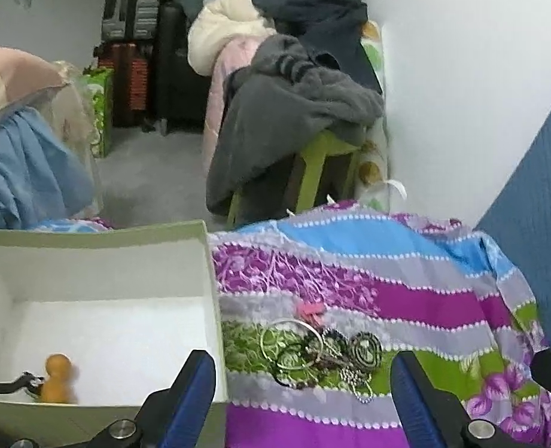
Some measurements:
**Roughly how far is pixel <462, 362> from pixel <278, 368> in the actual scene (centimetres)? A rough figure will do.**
24 centimetres.

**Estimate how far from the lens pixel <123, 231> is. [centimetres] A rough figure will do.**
32 centimetres.

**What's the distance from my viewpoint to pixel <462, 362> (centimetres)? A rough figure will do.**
40 centimetres.

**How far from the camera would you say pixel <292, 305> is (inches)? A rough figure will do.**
16 inches.

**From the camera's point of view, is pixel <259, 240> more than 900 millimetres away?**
No.

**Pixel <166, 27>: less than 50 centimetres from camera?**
No.

